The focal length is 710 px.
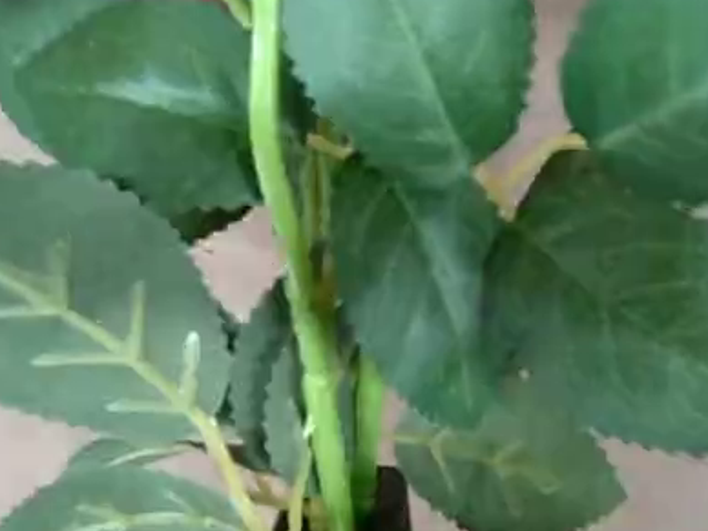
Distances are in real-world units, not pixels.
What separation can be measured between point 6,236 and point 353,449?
5.7 centimetres

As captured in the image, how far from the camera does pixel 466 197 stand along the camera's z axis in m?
0.088

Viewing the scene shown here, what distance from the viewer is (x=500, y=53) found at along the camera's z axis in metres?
0.079

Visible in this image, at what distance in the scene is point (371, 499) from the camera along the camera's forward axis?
11.7 cm

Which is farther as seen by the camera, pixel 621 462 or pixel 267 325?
pixel 621 462

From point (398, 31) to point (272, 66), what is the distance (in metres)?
0.015

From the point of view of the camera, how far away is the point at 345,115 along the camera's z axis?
8.2cm

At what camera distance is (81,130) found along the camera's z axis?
9.4 cm

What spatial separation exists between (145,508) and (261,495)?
0.017 metres

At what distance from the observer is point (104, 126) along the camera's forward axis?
9.3 cm

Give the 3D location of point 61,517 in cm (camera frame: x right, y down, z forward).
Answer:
(-4.2, 3.6, 10.2)

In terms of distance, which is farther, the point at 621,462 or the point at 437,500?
the point at 621,462

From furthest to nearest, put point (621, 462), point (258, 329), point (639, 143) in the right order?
point (621, 462) → point (258, 329) → point (639, 143)

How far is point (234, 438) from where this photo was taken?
0.104 m

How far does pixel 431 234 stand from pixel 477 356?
1.8 cm

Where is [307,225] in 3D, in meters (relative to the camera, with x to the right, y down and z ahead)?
(-0.006, -0.005, 0.093)

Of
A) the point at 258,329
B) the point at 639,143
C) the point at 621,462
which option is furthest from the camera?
the point at 621,462

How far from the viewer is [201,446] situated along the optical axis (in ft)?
0.342

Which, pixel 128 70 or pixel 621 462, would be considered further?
pixel 621 462

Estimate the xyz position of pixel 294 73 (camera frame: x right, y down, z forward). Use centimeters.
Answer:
(-0.7, -2.3, 8.6)

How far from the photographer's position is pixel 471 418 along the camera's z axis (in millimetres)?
94

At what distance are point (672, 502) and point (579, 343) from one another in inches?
7.37
